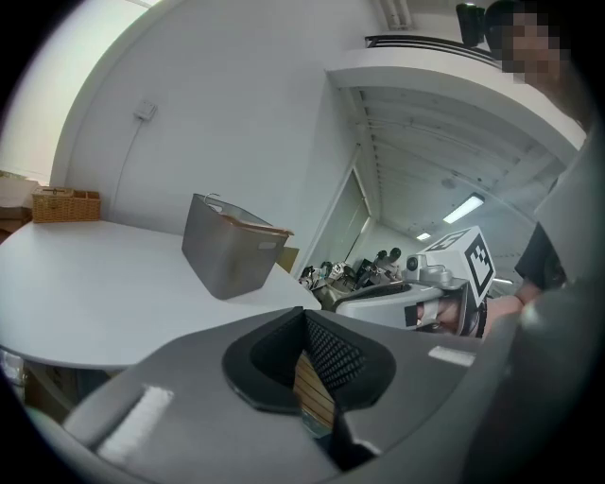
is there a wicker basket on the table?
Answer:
Yes, there is.
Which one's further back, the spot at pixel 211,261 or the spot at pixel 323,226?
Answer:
the spot at pixel 323,226
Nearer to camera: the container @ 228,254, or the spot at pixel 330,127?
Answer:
the container @ 228,254
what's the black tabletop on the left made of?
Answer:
The tabletop on the left is white, not black, and I can't tell what it's made of.
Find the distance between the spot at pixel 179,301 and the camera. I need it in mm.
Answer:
293 millimetres
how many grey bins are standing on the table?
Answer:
There is one grey bin on the table.
